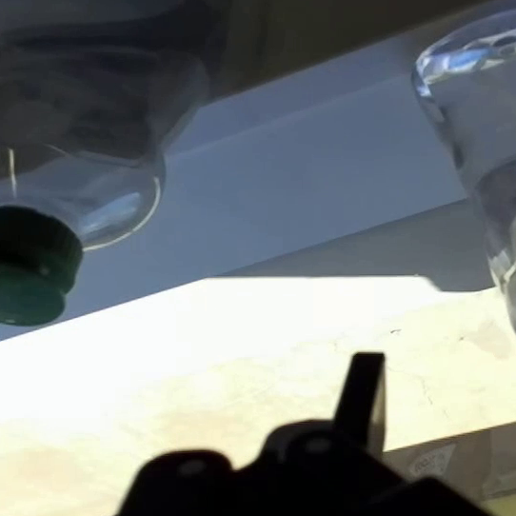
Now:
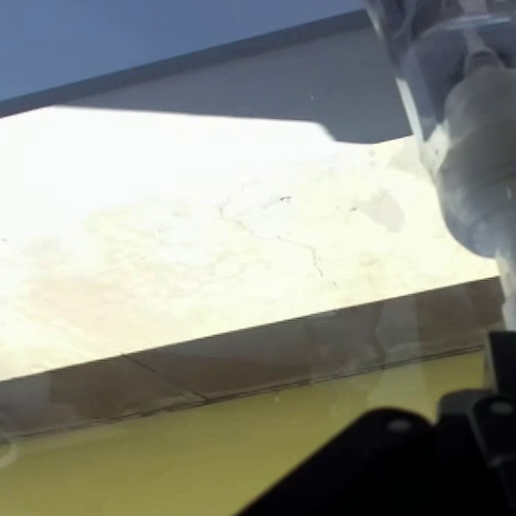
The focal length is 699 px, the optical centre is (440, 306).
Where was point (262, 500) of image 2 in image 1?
on the gripper
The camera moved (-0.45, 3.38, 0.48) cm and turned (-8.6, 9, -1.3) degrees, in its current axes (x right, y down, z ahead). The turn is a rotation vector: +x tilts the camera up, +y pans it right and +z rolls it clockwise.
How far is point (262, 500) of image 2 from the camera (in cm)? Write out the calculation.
In image 1: it moves with the camera, so can't triangulate
Depth by eye ≈ 10.0 cm
